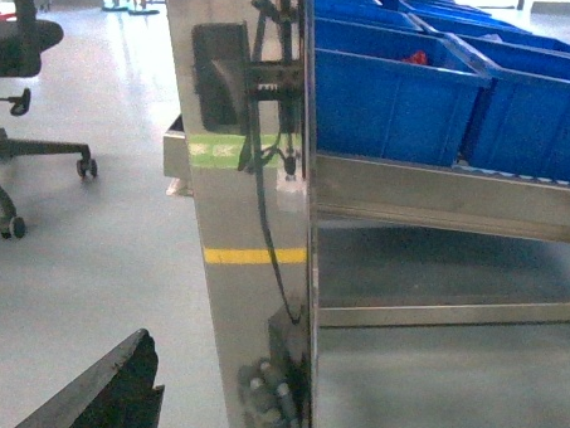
Operator: What's the distance to point (x=559, y=173) from the camera position? I need it in centimetres.
Robot: That's 87.4 cm.
Operator: Camera-to-point (x=19, y=242) range? I need it in centimetres.
Robot: The depth is 129.7 cm.
Operator: Is point (x=448, y=168) less than 200 cm away from where the picture was taken? (Y/N)
Robot: Y
Operator: I want to know how far point (x=386, y=33) is from the camera. I need it in centimetres.
Robot: 106.8 cm or so.
Operator: i need the depth for point (x=550, y=123)
I need it in centimetres.
Robot: Looks like 82.5 cm.
Operator: Find the distance between point (x=334, y=198) and point (x=448, y=168). I need it in centimetres.
Robot: About 19.9 cm.
Operator: I want to know how far point (x=453, y=64) is from the camera. I need it in centimetres.
Robot: About 96.7 cm from the camera.
Operator: Tell me how far into the scene point (x=334, y=198) sits, measured from the camera. I need it in centimetres.
Robot: Estimated at 85.0 cm.
